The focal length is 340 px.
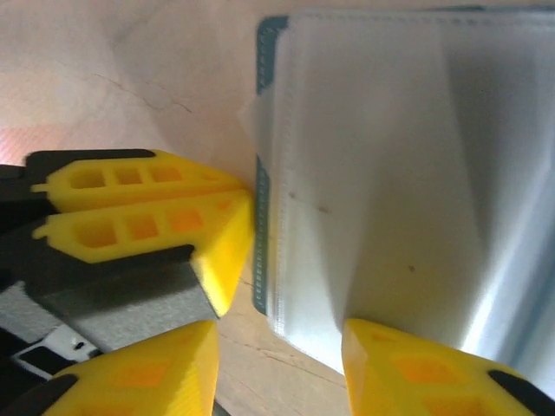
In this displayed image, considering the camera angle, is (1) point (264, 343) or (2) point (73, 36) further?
(2) point (73, 36)

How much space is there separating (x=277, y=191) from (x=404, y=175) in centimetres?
3.6

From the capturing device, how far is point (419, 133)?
0.213 feet

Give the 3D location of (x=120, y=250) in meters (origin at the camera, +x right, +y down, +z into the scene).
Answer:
(-0.039, 0.010, 0.087)

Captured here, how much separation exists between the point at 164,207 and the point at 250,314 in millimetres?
70

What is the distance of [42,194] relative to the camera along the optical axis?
95 millimetres

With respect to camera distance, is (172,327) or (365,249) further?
(172,327)

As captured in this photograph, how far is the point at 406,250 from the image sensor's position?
7.3cm

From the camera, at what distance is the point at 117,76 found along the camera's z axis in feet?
0.532

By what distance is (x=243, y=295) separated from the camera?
14.9 cm

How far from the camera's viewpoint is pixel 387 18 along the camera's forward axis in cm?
6.5

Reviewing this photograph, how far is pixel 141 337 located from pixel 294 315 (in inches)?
1.80

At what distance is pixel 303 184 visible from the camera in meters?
0.084

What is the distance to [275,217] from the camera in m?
0.100

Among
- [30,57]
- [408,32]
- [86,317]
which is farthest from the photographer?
[30,57]

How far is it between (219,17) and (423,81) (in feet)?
0.263

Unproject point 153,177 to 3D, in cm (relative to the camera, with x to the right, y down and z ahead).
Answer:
(-4.1, -1.1, 11.7)

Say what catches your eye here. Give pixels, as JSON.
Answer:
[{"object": "clear sleeves", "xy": [381, 173]}]
